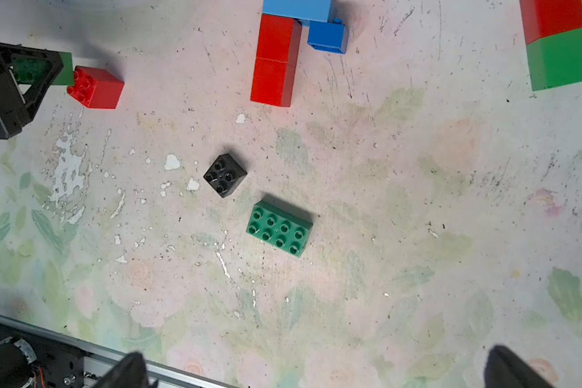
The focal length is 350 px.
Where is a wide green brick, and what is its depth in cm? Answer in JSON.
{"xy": [560, 52], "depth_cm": 27.8}
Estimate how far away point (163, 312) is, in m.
0.441
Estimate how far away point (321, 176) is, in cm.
37.2
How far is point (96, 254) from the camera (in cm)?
45.6
